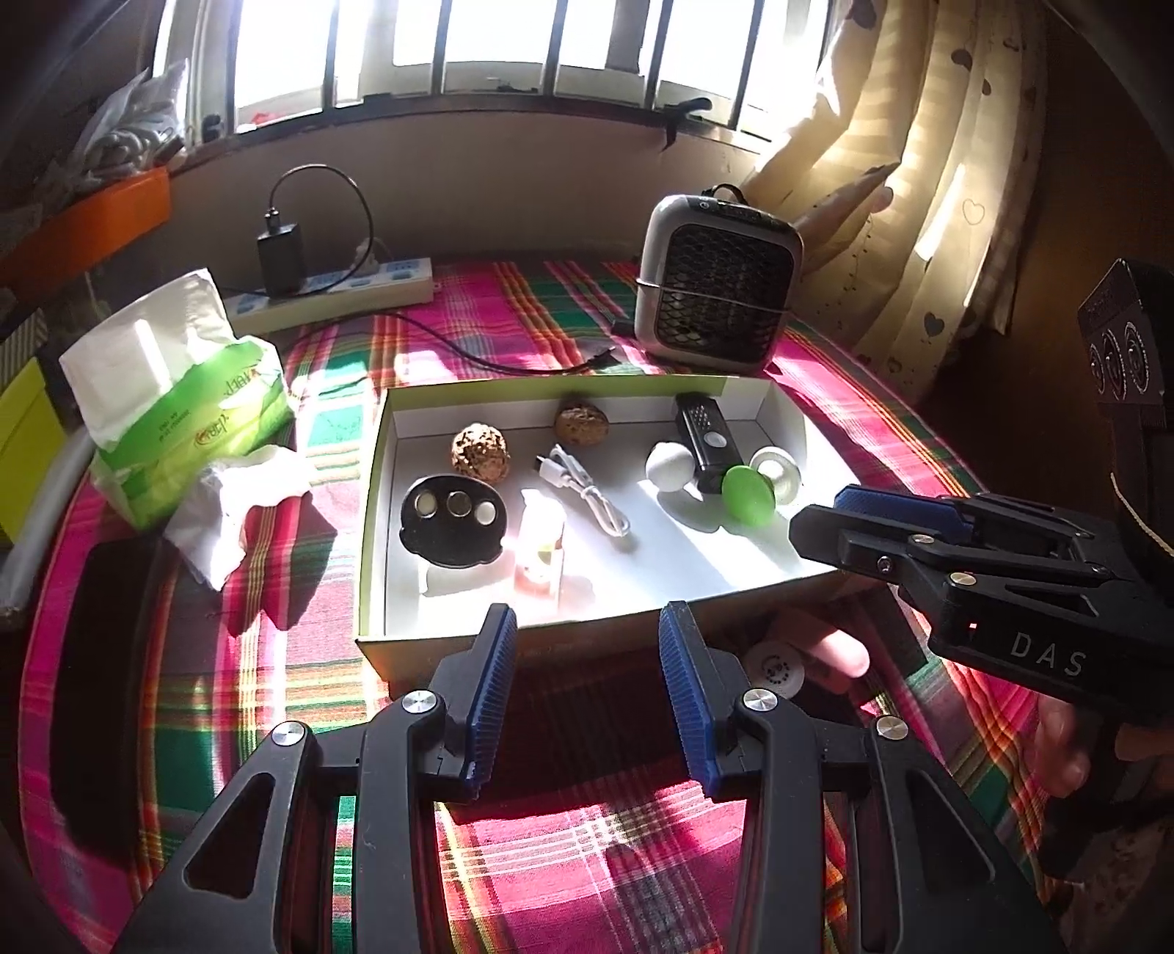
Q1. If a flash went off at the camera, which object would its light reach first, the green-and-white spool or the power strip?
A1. The green-and-white spool

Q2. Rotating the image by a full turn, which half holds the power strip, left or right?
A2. Left

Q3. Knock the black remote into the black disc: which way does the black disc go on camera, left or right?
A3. Left

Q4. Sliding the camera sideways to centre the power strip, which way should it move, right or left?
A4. Left

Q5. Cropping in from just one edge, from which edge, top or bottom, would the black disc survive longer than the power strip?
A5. Top

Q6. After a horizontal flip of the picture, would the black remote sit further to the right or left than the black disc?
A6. Left

